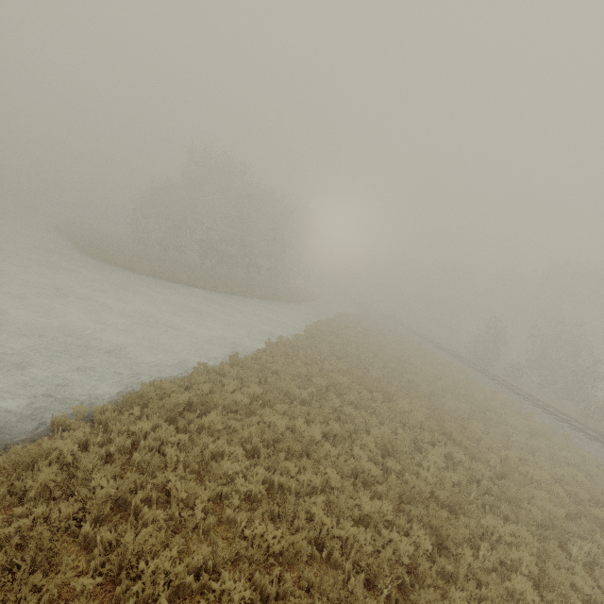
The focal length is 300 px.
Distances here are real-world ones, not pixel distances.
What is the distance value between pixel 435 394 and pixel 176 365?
14.2 m

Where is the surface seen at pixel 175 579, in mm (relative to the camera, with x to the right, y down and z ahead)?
(-1767, 3868, 4203)

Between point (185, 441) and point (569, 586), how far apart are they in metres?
9.08

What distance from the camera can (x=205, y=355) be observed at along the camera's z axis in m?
14.0

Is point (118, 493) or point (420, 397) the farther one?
point (420, 397)

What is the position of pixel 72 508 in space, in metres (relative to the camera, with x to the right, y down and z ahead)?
(-3.62, 3.25, 4.76)

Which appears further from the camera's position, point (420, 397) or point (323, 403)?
point (420, 397)

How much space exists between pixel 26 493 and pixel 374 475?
7.15 m

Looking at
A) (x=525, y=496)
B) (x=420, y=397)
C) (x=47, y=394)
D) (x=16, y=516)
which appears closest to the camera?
(x=16, y=516)

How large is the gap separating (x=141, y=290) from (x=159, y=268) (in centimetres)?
938

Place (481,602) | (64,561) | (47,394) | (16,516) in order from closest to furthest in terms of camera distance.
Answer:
(64,561) → (16,516) → (481,602) → (47,394)

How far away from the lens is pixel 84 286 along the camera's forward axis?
63.5 ft

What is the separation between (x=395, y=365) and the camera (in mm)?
20641

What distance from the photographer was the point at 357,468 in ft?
26.8

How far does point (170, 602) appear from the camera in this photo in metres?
4.20

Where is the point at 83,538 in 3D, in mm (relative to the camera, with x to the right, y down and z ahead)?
(-3320, 3593, 4590)

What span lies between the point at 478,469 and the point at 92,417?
11.6 m

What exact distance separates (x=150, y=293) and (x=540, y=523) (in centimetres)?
2372

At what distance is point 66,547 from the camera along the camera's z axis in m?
4.52

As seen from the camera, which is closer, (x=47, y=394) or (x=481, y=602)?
(x=481, y=602)

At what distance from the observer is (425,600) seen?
15.9ft
